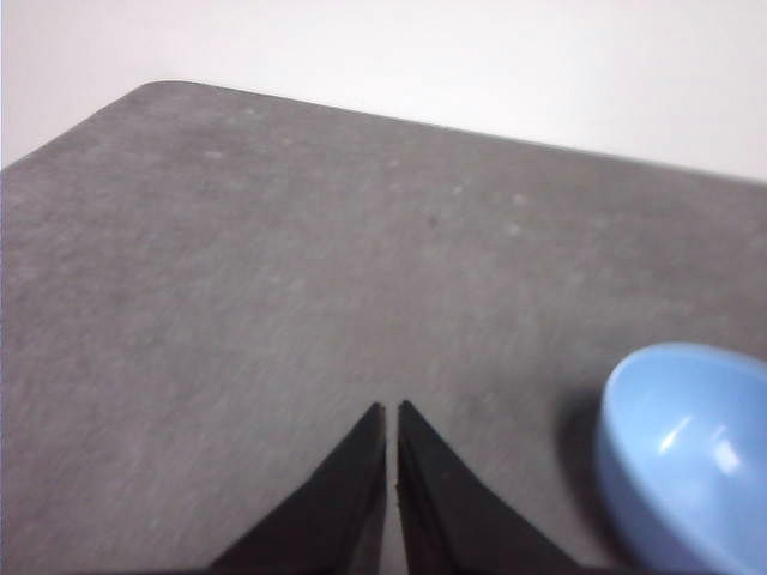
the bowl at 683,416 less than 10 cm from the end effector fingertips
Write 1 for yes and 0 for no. 0
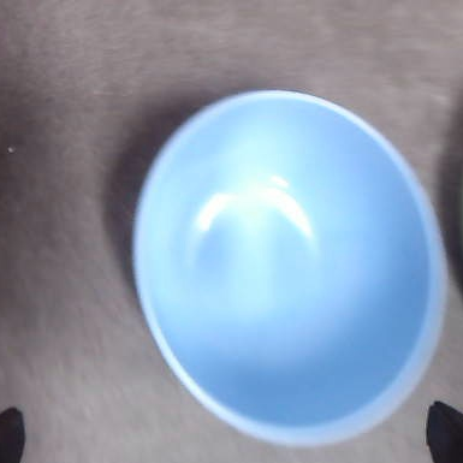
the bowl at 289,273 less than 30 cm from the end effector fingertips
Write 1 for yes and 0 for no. 1
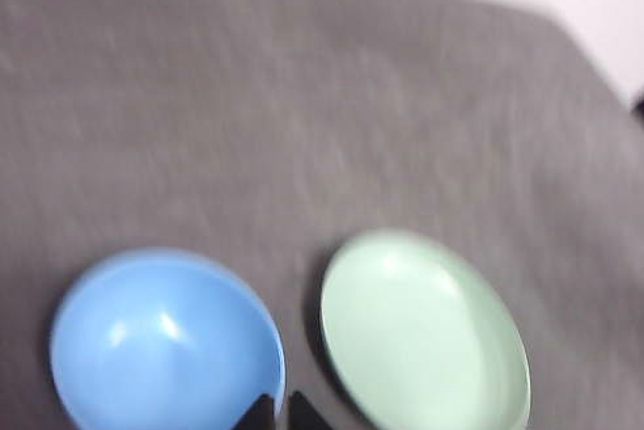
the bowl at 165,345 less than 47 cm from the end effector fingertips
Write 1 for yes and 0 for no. 1
